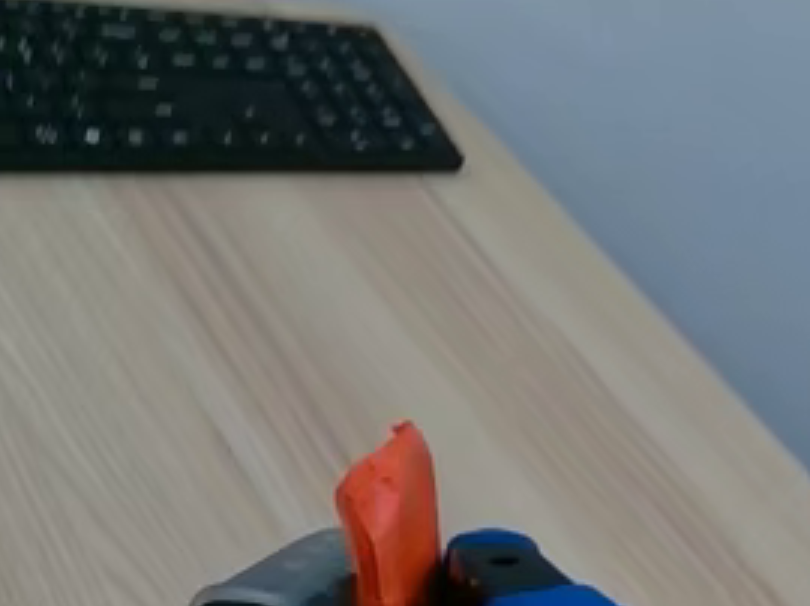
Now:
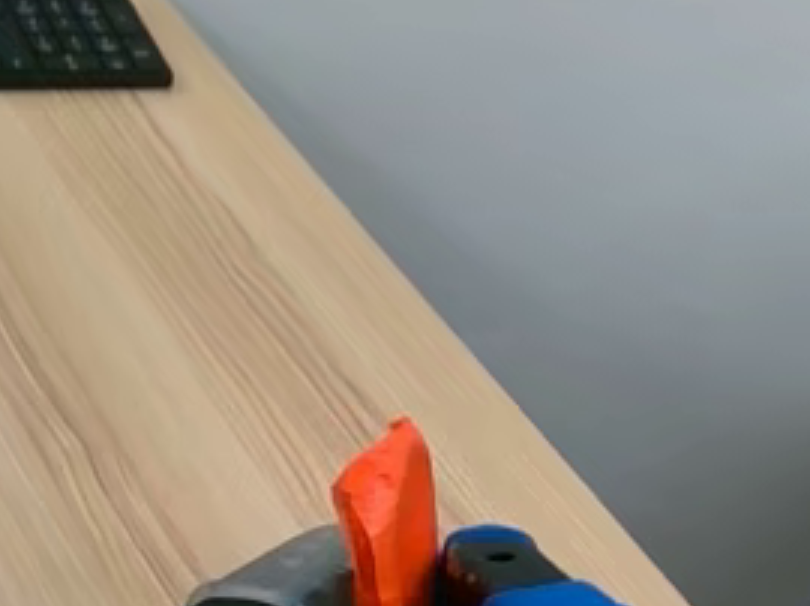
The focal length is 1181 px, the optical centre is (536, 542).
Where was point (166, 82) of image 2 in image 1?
[455, 165]
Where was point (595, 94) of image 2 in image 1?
out of view
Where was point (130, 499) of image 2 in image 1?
out of view
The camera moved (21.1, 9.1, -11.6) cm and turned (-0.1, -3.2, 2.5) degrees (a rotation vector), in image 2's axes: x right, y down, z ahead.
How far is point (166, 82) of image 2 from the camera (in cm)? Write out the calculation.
Match in image 1: (455, 165)
Lens distortion: small
Without the rotation = (455, 165) rotated by (0.1, 3.2, -2.5) degrees = (505, 166)
Parallax in x = 505 - 166 = 339 px
Pixels from centre = 505 - 536 = -31 px
Depth = (focal length * move right - pixels from centre * move ahead) / parallax = (1181 * 21.1 - (-31) * (-11.6)) / 339 = (24919.1 - 359.6) / 339 = 24559.5 / 339 = 72.4 cm
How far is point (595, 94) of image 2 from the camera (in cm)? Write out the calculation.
Match in image 1: out of view, so can't triangulate
Depth by eye ~ 83.3 cm
